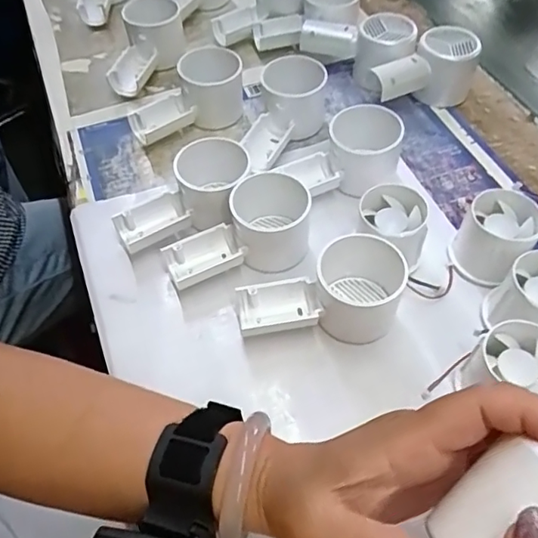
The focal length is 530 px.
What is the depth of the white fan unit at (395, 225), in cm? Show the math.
Opposite edges: (410, 187), (410, 273)
Actual size ≈ 6.5 cm
Size in pixels = 273 − 187 = 86 px
Distance = focal length × actual size ÷ size in pixels = 530 × 6.5 ÷ 86 = 40.1 cm
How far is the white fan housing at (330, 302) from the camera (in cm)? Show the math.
Opposite edges: (235, 289), (405, 288)
Actual size ≈ 11.9 cm
Size in pixels = √((405 − 235)² + (289 − 288)²) = 170 px
Distance = focal length × actual size ÷ size in pixels = 530 × 11.9 ÷ 170 = 37.1 cm
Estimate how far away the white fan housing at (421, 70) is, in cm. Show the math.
Opposite edges: (371, 68), (476, 68)
Actual size ≈ 10.2 cm
Size in pixels = 476 − 371 = 105 px
Distance = focal length × actual size ÷ size in pixels = 530 × 10.2 ÷ 105 = 51.5 cm
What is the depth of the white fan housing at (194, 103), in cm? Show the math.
Opposite edges: (128, 116), (241, 116)
Actual size ≈ 10.6 cm
Size in pixels = 241 − 128 = 113 px
Distance = focal length × actual size ÷ size in pixels = 530 × 10.6 ÷ 113 = 49.7 cm
